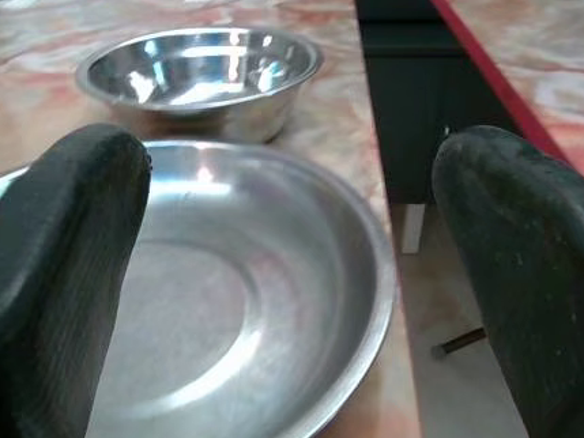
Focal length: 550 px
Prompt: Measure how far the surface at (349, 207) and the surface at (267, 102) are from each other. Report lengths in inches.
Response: Approx. 3.8 in

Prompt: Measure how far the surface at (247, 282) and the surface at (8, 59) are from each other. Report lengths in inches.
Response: Approx. 15.5 in

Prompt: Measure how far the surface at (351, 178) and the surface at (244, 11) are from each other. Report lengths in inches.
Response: Approx. 15.4 in

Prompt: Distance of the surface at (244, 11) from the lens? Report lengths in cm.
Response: Approx. 62.0 cm

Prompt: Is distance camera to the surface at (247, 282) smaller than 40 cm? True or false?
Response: True

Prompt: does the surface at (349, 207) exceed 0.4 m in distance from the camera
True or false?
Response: False

